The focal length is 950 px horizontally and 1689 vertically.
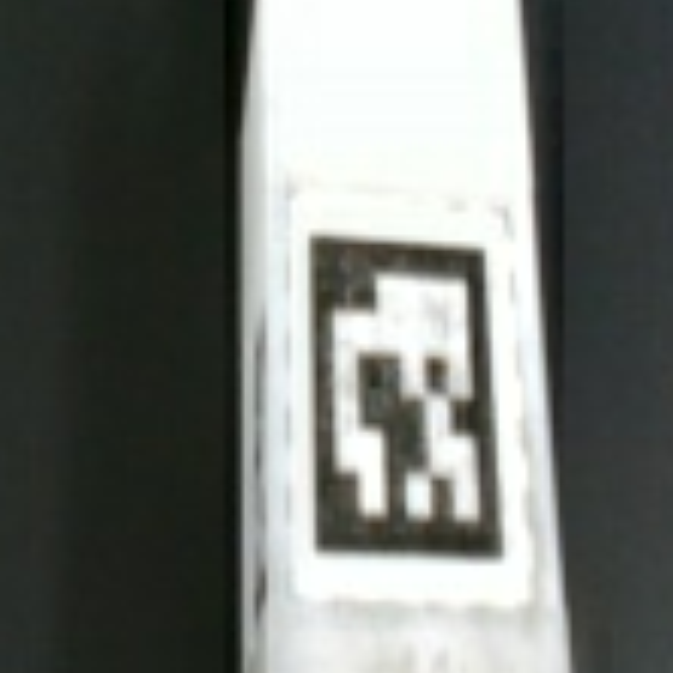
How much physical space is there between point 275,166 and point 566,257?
5.6 cm

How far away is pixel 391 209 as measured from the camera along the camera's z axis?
0.345 feet

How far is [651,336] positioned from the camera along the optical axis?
0.143 meters

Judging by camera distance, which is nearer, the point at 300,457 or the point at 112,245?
the point at 300,457

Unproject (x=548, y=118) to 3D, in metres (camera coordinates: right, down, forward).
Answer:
(0.032, -0.019, 0.148)

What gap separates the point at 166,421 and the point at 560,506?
0.054 meters

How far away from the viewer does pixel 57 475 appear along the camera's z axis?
0.401ft

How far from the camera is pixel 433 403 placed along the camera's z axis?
0.331ft

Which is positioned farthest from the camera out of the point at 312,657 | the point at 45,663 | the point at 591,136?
the point at 591,136

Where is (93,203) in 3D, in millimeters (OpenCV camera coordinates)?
(-34, -10, 131)

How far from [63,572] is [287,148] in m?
0.043

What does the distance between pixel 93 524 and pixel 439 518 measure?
0.157ft

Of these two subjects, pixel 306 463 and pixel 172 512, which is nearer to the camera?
pixel 306 463

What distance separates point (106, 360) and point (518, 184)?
0.056 m

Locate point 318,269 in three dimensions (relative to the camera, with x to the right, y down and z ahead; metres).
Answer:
(-0.002, -0.004, 0.102)

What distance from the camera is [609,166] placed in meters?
0.148

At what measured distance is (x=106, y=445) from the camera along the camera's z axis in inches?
4.89

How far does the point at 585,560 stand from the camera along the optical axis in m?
0.133

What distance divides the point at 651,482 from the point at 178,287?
0.068 meters

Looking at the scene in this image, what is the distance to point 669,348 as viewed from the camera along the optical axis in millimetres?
143

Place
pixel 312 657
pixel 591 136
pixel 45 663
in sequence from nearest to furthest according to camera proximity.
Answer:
pixel 312 657, pixel 45 663, pixel 591 136

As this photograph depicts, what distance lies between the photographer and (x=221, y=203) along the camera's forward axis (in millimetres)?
135

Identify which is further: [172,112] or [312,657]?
[172,112]
